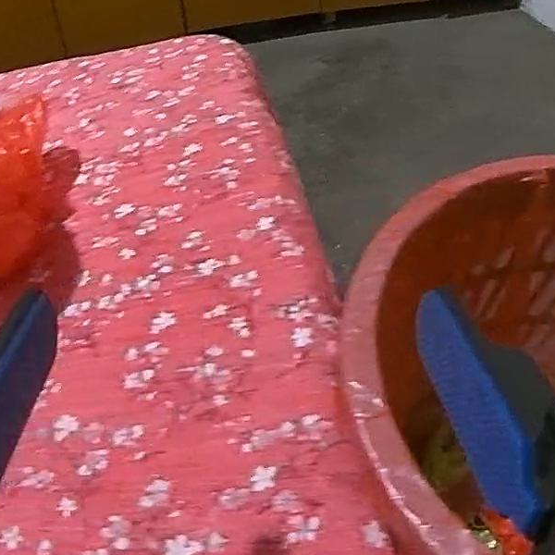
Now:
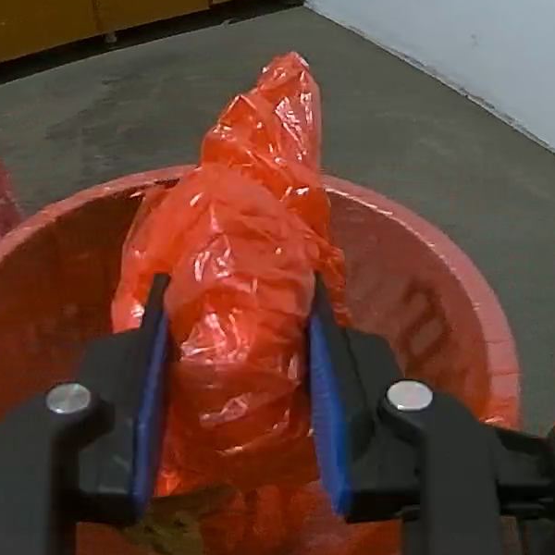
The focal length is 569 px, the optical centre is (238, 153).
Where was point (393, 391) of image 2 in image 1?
on the gripper
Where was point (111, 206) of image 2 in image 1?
[497, 189]
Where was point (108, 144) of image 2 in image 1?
[330, 124]
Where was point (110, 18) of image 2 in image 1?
out of view
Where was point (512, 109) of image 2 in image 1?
out of view
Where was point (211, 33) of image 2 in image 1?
[428, 25]
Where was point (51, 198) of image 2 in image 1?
hidden
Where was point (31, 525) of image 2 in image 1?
on the gripper
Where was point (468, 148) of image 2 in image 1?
out of view
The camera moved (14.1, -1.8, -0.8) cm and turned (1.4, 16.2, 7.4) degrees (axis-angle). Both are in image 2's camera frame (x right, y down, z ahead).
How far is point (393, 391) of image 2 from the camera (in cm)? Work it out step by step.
Match in image 1: it moves with the camera, so can't triangulate
Depth by eye ≈ 7.8 cm
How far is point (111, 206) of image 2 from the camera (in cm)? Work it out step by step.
Match in image 1: (497, 189)
Lens distortion: too large to triangulate
Depth by eye ≈ 34.2 cm
